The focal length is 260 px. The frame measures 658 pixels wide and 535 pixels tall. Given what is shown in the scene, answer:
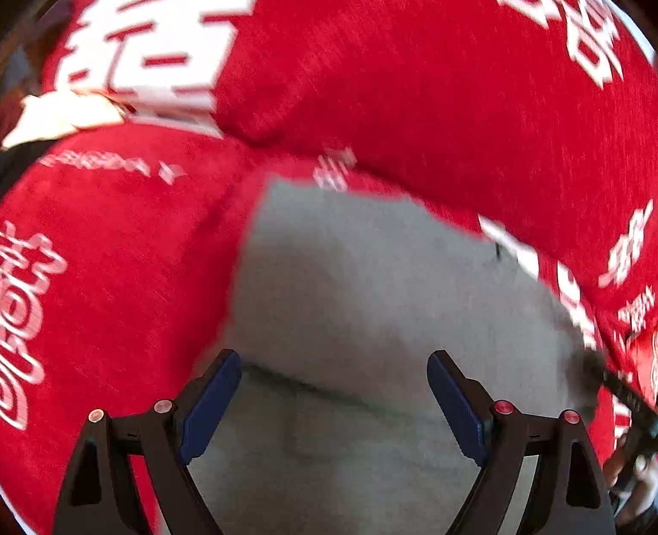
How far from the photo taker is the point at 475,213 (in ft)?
1.093

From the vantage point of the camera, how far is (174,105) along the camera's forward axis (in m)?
0.265

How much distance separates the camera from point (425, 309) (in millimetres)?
182

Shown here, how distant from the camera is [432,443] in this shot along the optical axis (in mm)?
126

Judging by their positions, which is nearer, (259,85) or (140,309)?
(140,309)

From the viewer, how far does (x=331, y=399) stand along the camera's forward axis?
131 mm

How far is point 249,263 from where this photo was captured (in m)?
0.169

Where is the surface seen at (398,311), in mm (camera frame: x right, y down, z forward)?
(47, 29, 172)

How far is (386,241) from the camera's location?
0.720 ft

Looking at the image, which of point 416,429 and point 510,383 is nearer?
point 416,429

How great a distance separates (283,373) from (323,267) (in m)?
0.077

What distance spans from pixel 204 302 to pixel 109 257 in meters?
0.095

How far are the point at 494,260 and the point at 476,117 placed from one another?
0.169 metres

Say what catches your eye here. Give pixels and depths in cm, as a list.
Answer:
- grey garment (374, 297): 17.5 cm

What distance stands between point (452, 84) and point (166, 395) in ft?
1.237

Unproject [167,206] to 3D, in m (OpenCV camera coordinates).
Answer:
(-0.151, -0.059, 0.208)

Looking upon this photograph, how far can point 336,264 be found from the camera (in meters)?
0.185

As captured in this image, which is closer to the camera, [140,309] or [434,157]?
[140,309]
